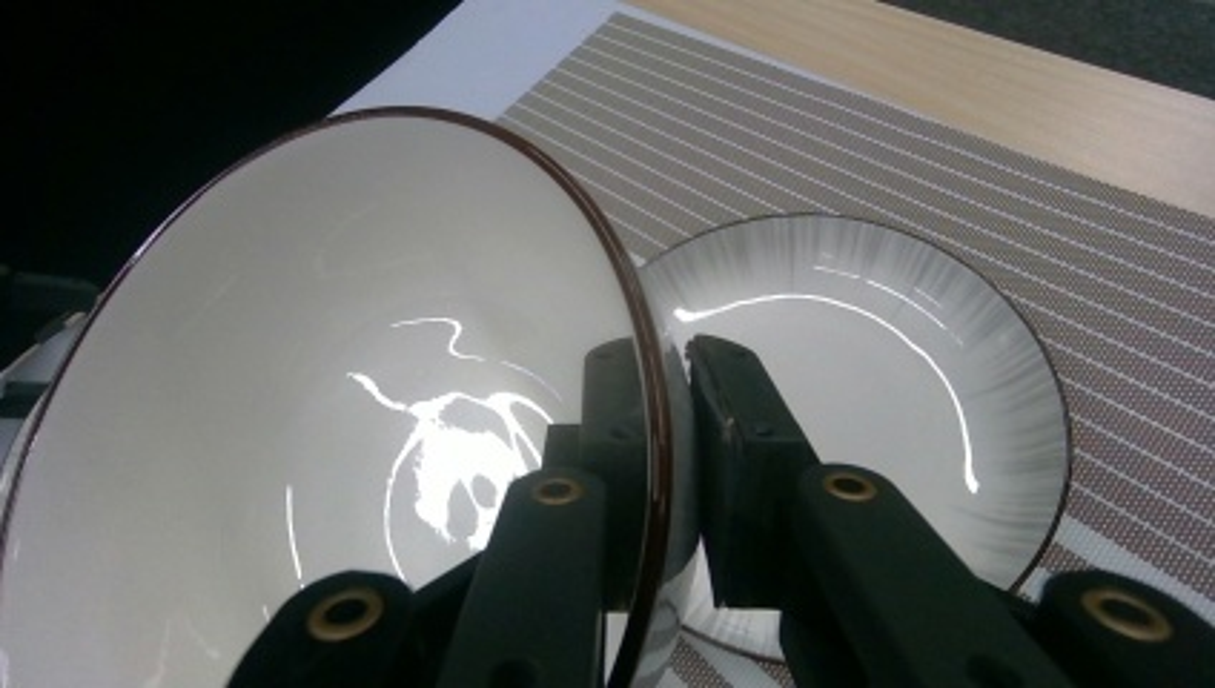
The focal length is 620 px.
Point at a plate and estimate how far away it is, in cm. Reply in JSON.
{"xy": [901, 351], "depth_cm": 26.1}
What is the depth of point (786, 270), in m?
0.285
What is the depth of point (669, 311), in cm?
28.9
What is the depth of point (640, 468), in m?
0.076
